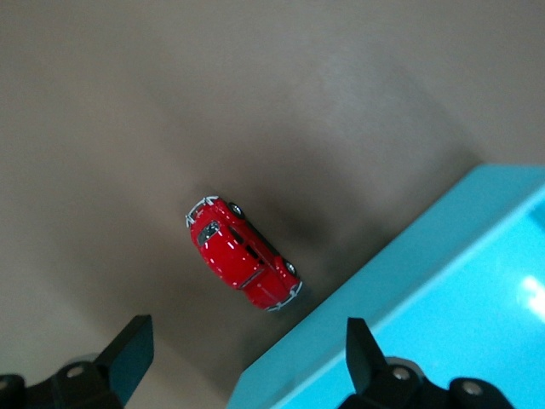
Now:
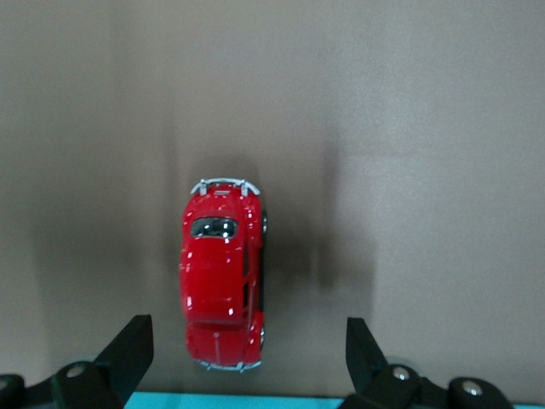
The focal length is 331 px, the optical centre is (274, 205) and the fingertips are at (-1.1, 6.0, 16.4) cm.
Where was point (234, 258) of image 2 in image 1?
[229, 238]
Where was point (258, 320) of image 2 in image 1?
[279, 261]
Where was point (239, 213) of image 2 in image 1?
[216, 216]
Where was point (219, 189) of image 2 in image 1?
[198, 213]
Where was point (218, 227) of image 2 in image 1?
[210, 230]
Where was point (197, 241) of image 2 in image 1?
[206, 245]
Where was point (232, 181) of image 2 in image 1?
[200, 203]
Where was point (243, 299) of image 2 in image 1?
[252, 254]
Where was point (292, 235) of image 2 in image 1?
[258, 201]
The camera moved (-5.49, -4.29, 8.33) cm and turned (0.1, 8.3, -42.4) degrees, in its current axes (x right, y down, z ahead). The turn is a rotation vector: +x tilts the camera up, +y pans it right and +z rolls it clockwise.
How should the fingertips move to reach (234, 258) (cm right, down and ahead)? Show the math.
In image 1: (229, 238)
Lens distortion: small
Corrected for the turn = (229, 238) rotated by (-0.1, -8.3, 42.4) degrees = (172, 182)
Shift in y = 182 - 258 = -76 px
Pixels from centre = 182 - 205 = -23 px
Depth = (focal length · move down - pixels from centre · move ahead) / shift = (331 · (-4.29) - (-23) · 8.33) / (-76) = (-1419.99 - (-191.59)) / (-76) = -1228.4 / (-76) = 16.2 cm
Right of the camera = (x - centre x) · depth / focal length = (234 - 274) · 16.2 / 331 = -2.0 cm
Down from the camera = (y - centre y) · depth / focal length = (258 - 205) · 16.2 / 331 = 2.6 cm
From the fingertips = (right, down, depth) - fingertips = (-2.0, 2.6, 16.2) - (-1.1, 6.0, 16.4) = (-0.9, -3.4, -0.2) cm
Is that point where the fingertips would close? no
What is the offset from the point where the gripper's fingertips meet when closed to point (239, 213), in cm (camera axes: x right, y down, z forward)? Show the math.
In image 1: (216, 216)
Lens distortion: small
Corrected for the turn = (216, 216) rotated by (-0.1, -8.3, 42.4) degrees = (177, 156)
Shift in x = 177 - 239 = -62 px
Pixels from centre = 177 - 274 = -97 px
Depth = (focal length · move right - pixels from centre · move ahead) / shift = (331 · (-5.49) - (-97) · 8.33) / (-62) = (-1817.19 - (-808.01)) / (-62) = -1009.18 / (-62) = 16.3 cm
Right of the camera = (x - centre x) · depth / focal length = (239 - 274) · 16.3 / 331 = -1.7 cm
Down from the camera = (y - centre y) · depth / focal length = (213 - 205) · 16.3 / 331 = 0.4 cm
From the fingertips = (right, down, depth) - fingertips = (-1.7, 0.4, 16.3) - (-1.1, 6.0, 16.4) = (-0.6, -5.6, -0.1) cm
Is that point where the fingertips would close? no
